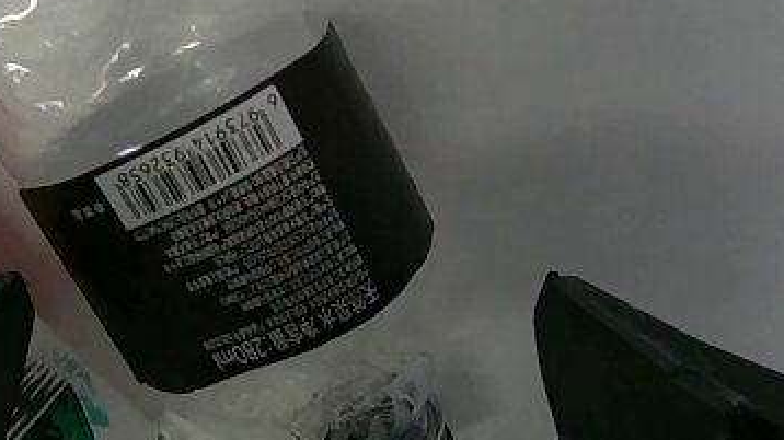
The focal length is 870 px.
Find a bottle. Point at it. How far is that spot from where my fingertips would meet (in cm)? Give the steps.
Where the fingertips would meet: pixel (277, 292), depth ≈ 14.9 cm
Bottle: pixel (180, 119), depth ≈ 12.6 cm
Ahead = object depth - fingertip depth = 12.6 - 14.9 = -2.3 cm
Right of the fingertips ≈ -1.4 cm
Down from the fingertips ≈ -2.8 cm
Total distance = sqrt(ahead^2 + right^2 + down^2) = sqrt((-2.3)^2 + (-1.4)^2 + (-2.8)^2) = 3.9 cm
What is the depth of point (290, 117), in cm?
12.9
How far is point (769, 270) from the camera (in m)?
0.181
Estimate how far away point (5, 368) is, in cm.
13.7
